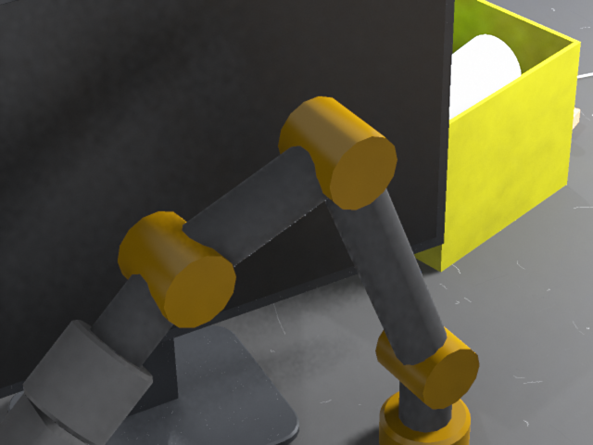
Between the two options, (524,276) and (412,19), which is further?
(524,276)

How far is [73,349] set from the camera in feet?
3.799

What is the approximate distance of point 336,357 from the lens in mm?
1538

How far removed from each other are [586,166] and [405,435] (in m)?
0.485

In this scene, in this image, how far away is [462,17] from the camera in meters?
1.740

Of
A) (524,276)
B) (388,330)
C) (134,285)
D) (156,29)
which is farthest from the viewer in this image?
(524,276)

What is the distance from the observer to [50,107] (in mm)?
1243

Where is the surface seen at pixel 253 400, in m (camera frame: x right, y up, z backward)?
(-0.038, -0.156, -1.479)

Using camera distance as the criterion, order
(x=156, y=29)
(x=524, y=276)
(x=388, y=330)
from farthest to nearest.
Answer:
(x=524, y=276) → (x=388, y=330) → (x=156, y=29)

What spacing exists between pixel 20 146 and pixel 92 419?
222 mm

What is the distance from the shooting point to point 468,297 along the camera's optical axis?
160.4 centimetres

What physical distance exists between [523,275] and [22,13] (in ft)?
2.076

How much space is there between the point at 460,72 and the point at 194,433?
43.5 centimetres

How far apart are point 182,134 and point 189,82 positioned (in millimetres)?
46

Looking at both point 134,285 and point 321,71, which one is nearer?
point 134,285

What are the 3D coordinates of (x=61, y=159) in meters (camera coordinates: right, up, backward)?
(-0.177, 0.047, -1.273)

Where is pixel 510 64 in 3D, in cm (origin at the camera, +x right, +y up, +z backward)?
(20.6, 15.3, -163.2)

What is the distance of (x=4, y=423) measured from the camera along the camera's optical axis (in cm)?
120.0

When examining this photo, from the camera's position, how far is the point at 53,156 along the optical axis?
49.92 inches

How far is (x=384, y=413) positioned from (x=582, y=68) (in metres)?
0.653

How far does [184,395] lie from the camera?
1.487m

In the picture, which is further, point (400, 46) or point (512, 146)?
point (512, 146)

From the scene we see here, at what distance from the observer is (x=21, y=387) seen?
1.377 meters
